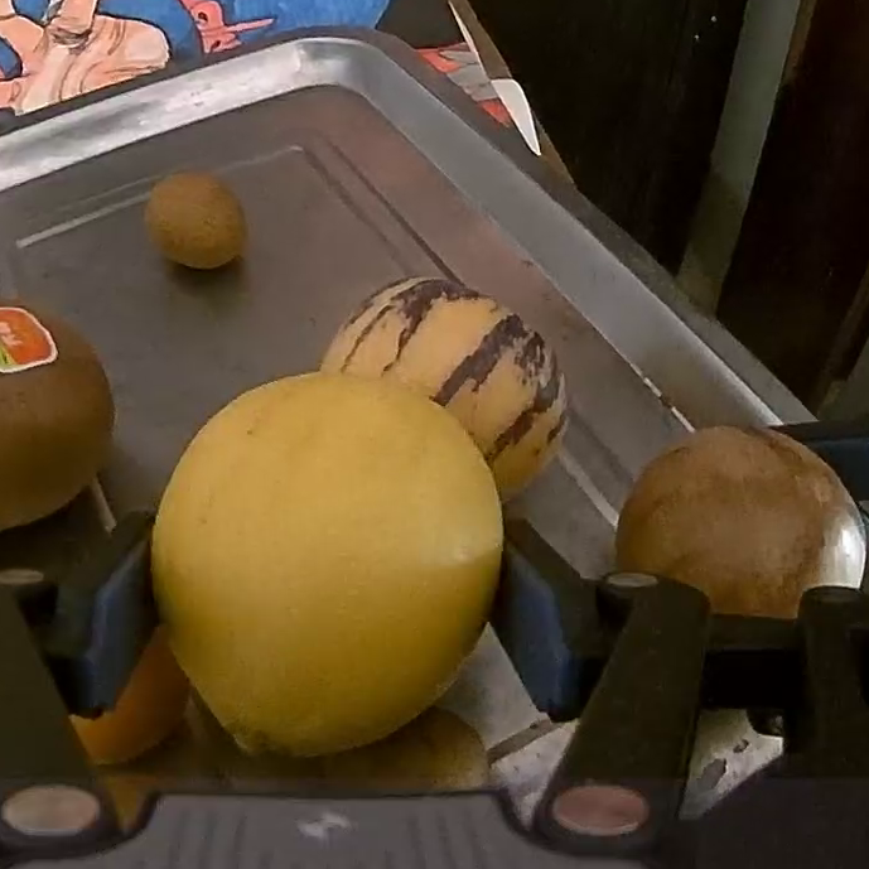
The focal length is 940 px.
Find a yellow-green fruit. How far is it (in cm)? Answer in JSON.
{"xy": [328, 520], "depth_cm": 12.1}
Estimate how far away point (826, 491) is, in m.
0.15
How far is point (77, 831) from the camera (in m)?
0.06
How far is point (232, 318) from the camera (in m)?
0.25
